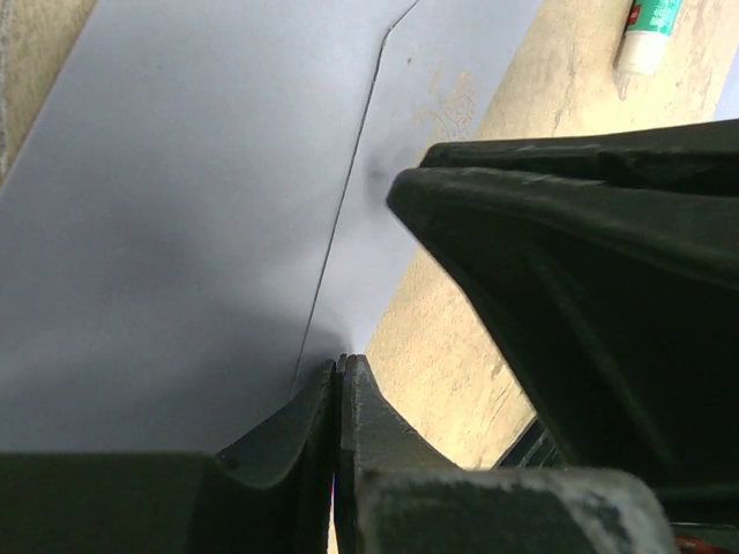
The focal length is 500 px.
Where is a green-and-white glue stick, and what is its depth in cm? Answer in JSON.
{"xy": [641, 57], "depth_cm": 23.9}
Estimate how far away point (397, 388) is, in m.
0.191
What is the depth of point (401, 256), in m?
0.159
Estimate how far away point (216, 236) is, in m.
0.103
